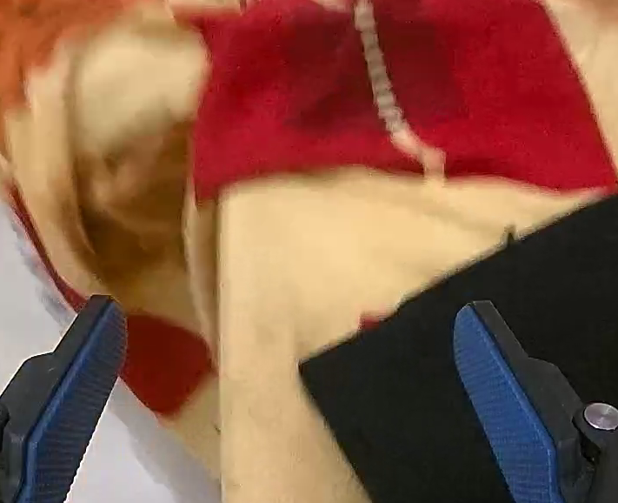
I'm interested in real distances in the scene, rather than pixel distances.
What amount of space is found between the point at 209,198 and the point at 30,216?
171 millimetres

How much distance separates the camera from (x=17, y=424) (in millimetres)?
71

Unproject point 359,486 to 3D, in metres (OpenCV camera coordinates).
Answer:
(0.018, 0.085, 0.180)

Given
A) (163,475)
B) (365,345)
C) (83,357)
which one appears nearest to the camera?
(83,357)

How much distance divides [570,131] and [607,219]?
0.279 ft

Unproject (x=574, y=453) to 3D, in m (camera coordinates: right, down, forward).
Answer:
(0.040, 0.032, 0.071)

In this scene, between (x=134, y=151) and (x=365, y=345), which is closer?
(x=365, y=345)

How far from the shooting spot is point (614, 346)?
193 mm

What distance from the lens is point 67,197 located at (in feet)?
1.126

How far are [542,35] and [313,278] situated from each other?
215 millimetres

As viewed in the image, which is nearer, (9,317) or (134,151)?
(134,151)

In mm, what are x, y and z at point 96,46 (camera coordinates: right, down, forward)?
(-148, -139, 332)

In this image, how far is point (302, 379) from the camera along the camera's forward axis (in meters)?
0.201

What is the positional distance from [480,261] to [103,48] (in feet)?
0.926

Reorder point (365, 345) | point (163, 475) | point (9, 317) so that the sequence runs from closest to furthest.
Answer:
point (365, 345) < point (163, 475) < point (9, 317)

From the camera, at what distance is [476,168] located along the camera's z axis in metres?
0.279

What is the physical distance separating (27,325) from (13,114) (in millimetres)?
577

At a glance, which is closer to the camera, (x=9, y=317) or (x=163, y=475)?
(x=163, y=475)

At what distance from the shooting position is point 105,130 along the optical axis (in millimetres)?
336

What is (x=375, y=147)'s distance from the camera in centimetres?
28.2

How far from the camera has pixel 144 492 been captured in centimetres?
65.8

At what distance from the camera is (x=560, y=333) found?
0.198 metres
